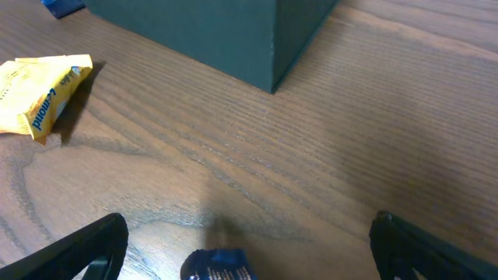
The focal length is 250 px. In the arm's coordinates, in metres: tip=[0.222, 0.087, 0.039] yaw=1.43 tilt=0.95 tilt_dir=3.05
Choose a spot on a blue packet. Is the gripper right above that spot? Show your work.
Blue packet: at (219, 264)
Spot straight below the gripper: (252, 247)
Error right in the picture: about -0.015 m
Error up in the picture: about -0.009 m
Picture right, in the arm's axes = (cos(yaw), sin(yaw)) = (cos(1.43), sin(1.43)) = (0.140, 0.990)
Picture up, in the arm's axes = (-sin(yaw), cos(yaw)) = (-0.990, 0.140)
Move = error right * picture right + error up * picture up = -0.015 * (0.140, 0.990) + (-0.009) * (-0.990, 0.140) = (0.007, -0.016) m
Goal = tip + move = (0.222, 0.087) + (0.007, -0.016) = (0.229, 0.071) m
Length of the move = sqrt(0.007^2 + (-0.016)^2) = 0.017 m
Lined up (within 0.02 m)? 0.017 < 0.02, so yes
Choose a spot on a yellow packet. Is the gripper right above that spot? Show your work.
Yellow packet: at (40, 80)
Spot straight below the gripper: (252, 247)
Error right in the picture: about -0.147 m
Error up in the picture: about 0.104 m
Picture right, in the arm's axes = (cos(yaw), sin(yaw)) = (cos(1.43), sin(1.43)) = (0.140, 0.990)
Picture up, in the arm's axes = (-sin(yaw), cos(yaw)) = (-0.990, 0.140)
Move = error right * picture right + error up * picture up = -0.147 * (0.140, 0.990) + 0.104 * (-0.990, 0.140) = (-0.124, -0.131) m
Goal = tip + move = (0.222, 0.087) + (-0.124, -0.131) = (0.098, -0.044) m
Length of the move = sqrt((-0.124)^2 + (-0.131)^2) = 0.180 m
Lined up (within 0.02 m)? 0.180 >= 0.02, so no
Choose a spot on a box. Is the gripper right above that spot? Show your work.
Box: at (246, 36)
Spot straight below the gripper: (252, 247)
Error right in the picture: about -0.002 m
Error up in the picture: about 0.111 m
Picture right, in the arm's axes = (cos(yaw), sin(yaw)) = (cos(1.43), sin(1.43)) = (0.140, 0.990)
Picture up, in the arm's axes = (-sin(yaw), cos(yaw)) = (-0.990, 0.140)
Move = error right * picture right + error up * picture up = -0.002 * (0.140, 0.990) + 0.111 * (-0.990, 0.140) = (-0.110, 0.014) m
Goal = tip + move = (0.222, 0.087) + (-0.110, 0.014) = (0.112, 0.101) m
Length of the move = sqrt((-0.110)^2 + 0.014^2) = 0.111 m
Lined up (within 0.02 m)? 0.111 >= 0.02, so no
